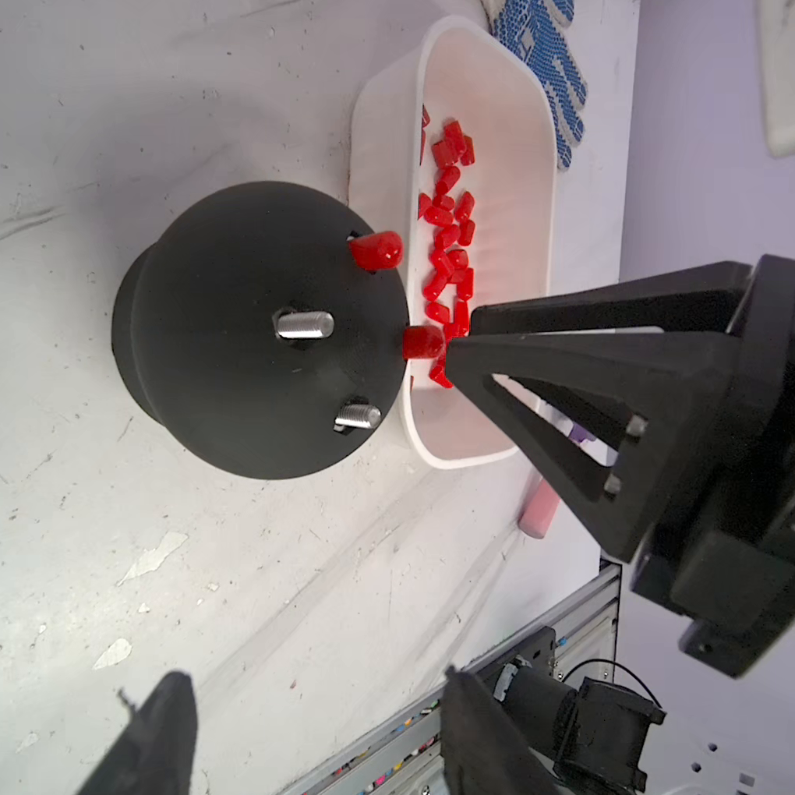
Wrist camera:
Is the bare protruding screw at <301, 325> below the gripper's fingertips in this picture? No.
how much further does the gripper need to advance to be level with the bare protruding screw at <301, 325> About 10.2 cm.
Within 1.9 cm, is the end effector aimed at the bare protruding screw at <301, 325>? No
